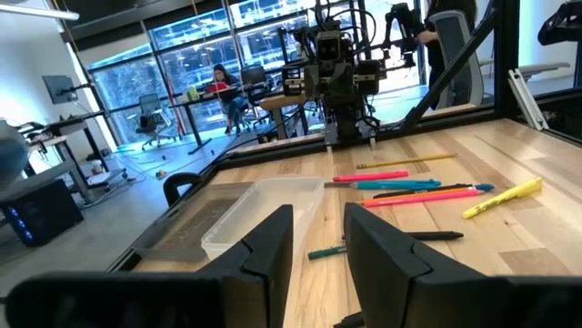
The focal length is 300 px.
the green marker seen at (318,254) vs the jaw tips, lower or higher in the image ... lower
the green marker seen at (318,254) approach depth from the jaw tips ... 0.219m
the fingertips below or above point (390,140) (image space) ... below
